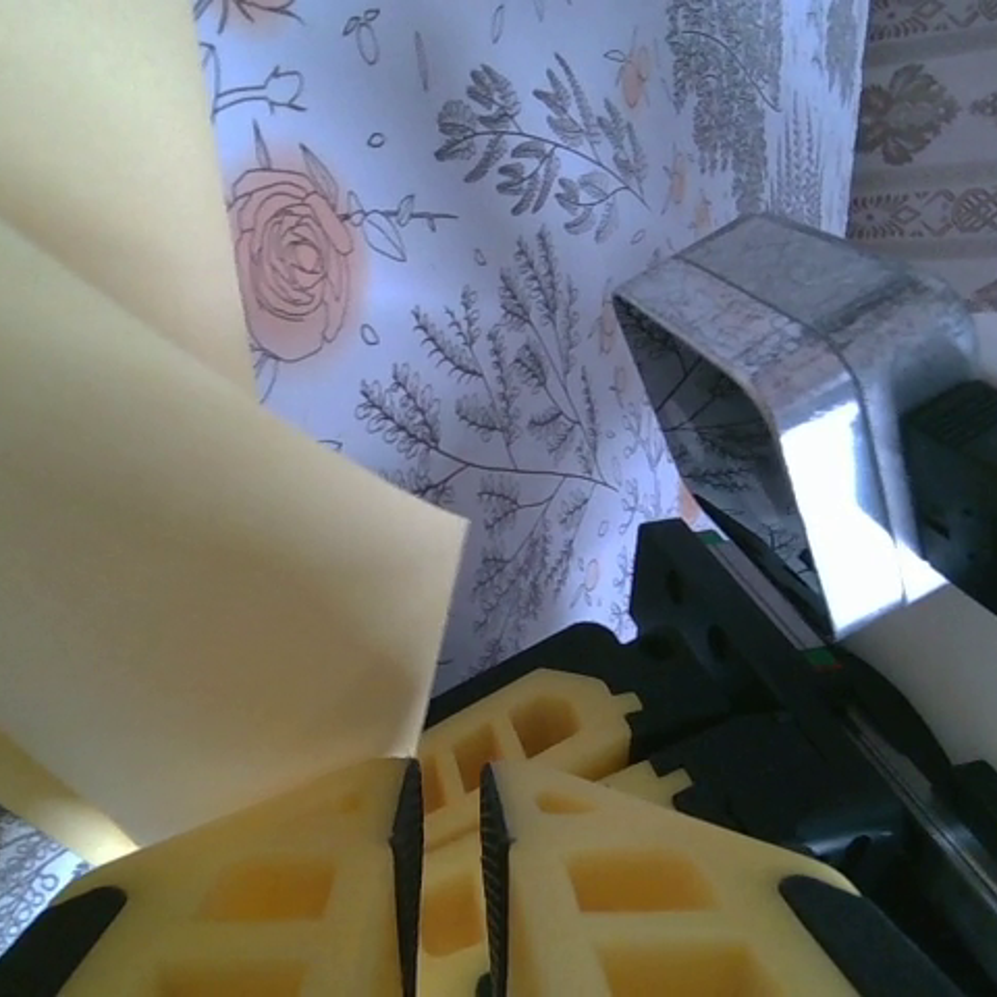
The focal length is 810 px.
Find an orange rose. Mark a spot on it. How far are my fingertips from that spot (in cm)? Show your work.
Where the fingertips would meet: pixel (452, 795), depth ≈ 9.4 cm
Orange rose: pixel (295, 250), depth ≈ 11.4 cm
Ahead = object depth - fingertip depth = 11.4 - 9.4 = 2.0 cm
Right of the fingertips ≈ -2.2 cm
Down from the fingertips ≈ -7.0 cm
Straight-line distance = √(ahead² + right² + down²) = √(2.0² + (-2.2)² + (-7.0)²) = 7.6 cm
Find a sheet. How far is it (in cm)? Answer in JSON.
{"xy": [77, 457], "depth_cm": 7.3}
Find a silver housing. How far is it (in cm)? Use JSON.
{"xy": [784, 395], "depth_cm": 8.1}
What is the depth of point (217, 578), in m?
0.083
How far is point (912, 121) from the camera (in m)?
0.579
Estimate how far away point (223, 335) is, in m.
0.104
